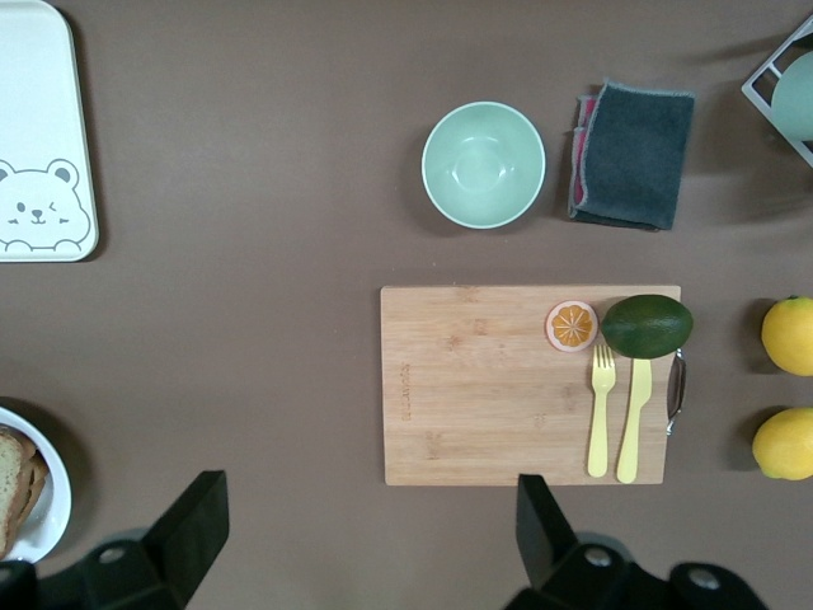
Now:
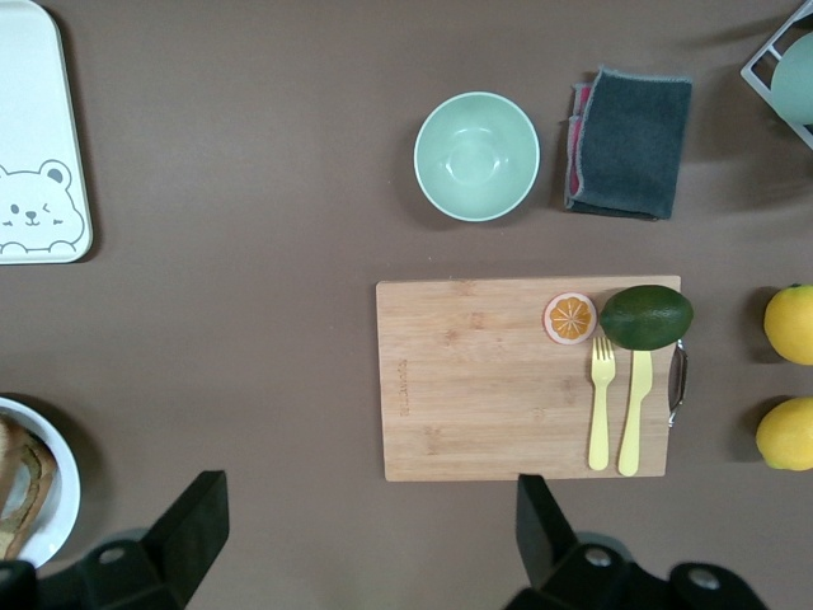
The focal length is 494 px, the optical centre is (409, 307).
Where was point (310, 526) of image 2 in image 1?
[309, 530]
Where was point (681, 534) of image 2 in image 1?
[678, 542]
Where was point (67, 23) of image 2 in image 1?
[80, 24]
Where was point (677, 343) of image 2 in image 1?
[677, 352]
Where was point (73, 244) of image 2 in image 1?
[78, 243]
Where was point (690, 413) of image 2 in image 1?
[688, 422]
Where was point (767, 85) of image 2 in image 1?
[768, 102]
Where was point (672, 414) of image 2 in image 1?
[670, 423]
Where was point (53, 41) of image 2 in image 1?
[65, 41]
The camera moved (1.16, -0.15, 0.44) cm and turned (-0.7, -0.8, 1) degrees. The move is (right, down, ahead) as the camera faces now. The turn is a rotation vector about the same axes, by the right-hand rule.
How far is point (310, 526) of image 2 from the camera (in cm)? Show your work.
In image 1: (309, 530)
Lens distortion: small
With the camera's turn undone = (309, 530) rotated by (0.7, 0.8, -1) degrees = (320, 524)
Parallax in x = 320 - 310 = 10 px
Pixels from centre = 320 - 409 = -89 px
Depth = (focal length × move right - pixels from centre × move ahead) / parallax = (494 × 1.16 - (-89) × 0.44) / 10 = (573.04 - (-39.16)) / 10 = 612.2 / 10 = 61.2 cm
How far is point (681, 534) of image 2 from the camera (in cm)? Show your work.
In image 1: (678, 542)
Lens distortion: small
With the camera's turn undone = (678, 542) rotated by (0.7, 0.8, -1) degrees = (689, 532)
Parallax in x = 689 - 681 = 8 px, too small to triangulate
Depth ≈ 59.9 cm
